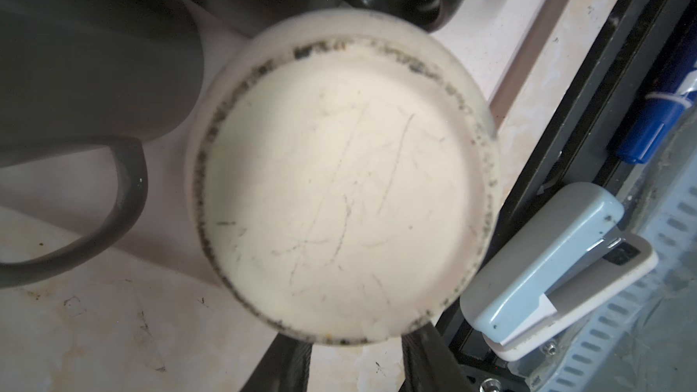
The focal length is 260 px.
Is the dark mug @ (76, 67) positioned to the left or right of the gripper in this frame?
Left.
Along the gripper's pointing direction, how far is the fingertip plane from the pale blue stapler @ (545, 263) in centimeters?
Roughly 4.6 centimeters.
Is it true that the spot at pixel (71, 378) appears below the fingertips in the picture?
Yes.
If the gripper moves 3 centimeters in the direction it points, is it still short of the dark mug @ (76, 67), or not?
No.
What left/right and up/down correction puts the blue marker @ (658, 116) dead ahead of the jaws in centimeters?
Right: 17.2 centimeters and up: 4.7 centimeters.
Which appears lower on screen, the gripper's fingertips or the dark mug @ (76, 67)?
The gripper's fingertips.
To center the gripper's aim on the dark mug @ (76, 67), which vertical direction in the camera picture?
Up.
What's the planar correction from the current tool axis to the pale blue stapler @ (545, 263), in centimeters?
Right: 10.7 centimeters and down: 2.1 centimeters.
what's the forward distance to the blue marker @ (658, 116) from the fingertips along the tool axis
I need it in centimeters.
Roughly 8.0 centimeters.
